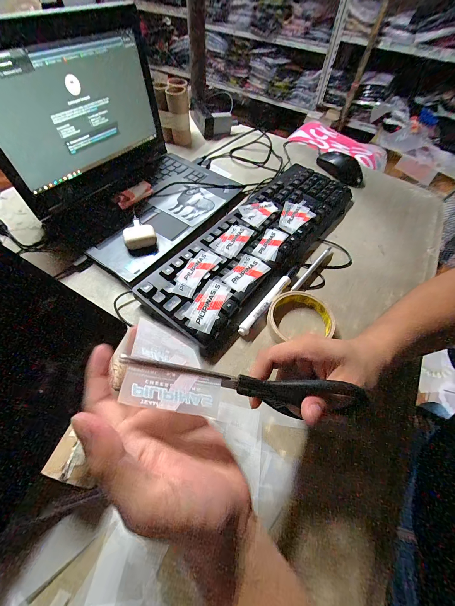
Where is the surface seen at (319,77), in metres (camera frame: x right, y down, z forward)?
(0.779, -1.925, 2.091)

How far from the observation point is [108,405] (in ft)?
0.559

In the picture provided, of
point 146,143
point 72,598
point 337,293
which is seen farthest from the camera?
point 146,143

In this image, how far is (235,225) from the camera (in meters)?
0.405

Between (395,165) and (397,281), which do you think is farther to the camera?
(395,165)

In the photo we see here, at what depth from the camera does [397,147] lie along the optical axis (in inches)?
63.48

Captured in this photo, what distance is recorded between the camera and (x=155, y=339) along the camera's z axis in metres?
0.210

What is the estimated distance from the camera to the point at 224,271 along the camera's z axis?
0.355 metres

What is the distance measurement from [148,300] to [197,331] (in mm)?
81

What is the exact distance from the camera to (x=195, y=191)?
1.617 ft

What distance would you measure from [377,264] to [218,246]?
272 millimetres

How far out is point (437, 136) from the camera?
1.636 metres

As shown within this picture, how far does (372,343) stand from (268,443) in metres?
0.148

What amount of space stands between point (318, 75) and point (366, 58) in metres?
0.395

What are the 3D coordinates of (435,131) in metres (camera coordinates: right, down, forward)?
(1.385, -1.145, 1.639)

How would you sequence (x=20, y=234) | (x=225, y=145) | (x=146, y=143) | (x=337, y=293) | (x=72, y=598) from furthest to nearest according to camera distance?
(x=225, y=145) > (x=146, y=143) > (x=20, y=234) > (x=337, y=293) > (x=72, y=598)

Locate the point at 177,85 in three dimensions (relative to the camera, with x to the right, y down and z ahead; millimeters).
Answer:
(-114, -499, 563)

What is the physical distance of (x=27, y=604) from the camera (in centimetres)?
18.4

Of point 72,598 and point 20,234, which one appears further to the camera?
point 20,234

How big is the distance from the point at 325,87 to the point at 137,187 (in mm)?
2475

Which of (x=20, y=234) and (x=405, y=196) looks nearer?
(x=20, y=234)

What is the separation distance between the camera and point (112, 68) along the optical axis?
42.7 centimetres

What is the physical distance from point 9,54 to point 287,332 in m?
0.513
